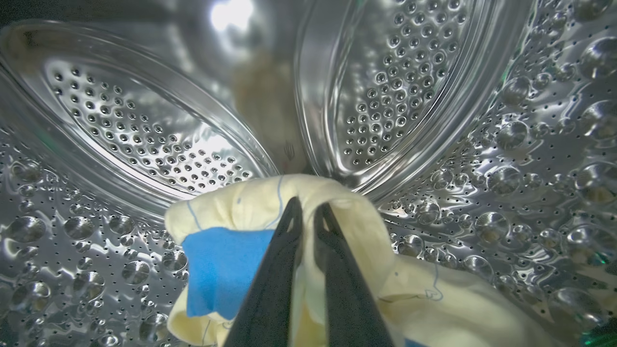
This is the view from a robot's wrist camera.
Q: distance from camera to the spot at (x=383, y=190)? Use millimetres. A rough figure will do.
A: about 318 millimeters
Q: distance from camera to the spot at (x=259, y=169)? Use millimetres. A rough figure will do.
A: about 326 millimeters
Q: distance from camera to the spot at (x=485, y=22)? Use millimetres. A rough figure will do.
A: about 210 millimeters
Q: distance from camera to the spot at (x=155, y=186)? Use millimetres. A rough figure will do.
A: about 313 millimeters
